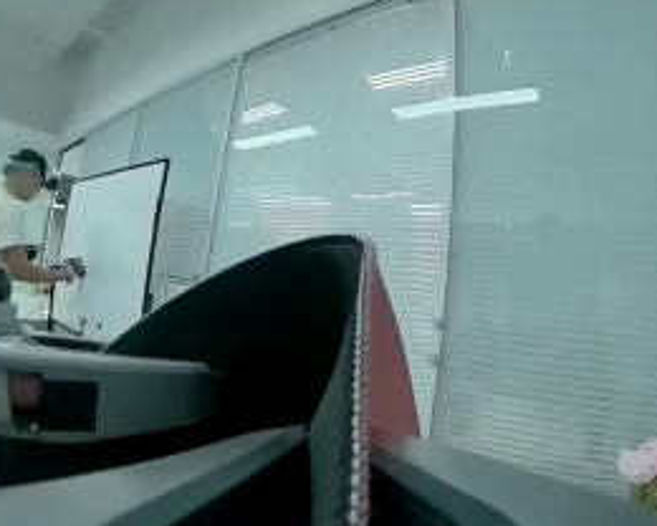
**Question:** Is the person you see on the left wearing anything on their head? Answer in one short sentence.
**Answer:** Yes, they are wearing a dark cap.

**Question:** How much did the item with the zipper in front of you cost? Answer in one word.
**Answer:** Unknown

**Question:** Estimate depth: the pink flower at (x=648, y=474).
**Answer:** Looks like 40.8 centimetres.

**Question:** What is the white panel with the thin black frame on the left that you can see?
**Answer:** It is a whiteboard.

